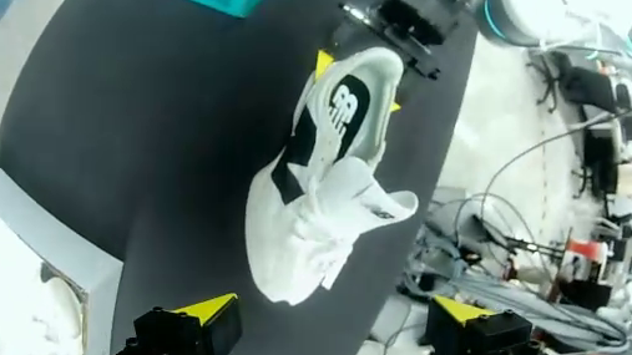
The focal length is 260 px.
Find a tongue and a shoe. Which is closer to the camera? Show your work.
Tongue: at (355, 206), depth: about 19.1 cm
Shoe: at (317, 197), depth: about 22.5 cm
Depths: 19.1 < 22.5
Closer to the camera: tongue
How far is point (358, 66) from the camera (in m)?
0.242
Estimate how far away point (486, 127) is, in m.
1.588
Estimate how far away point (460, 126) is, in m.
1.474
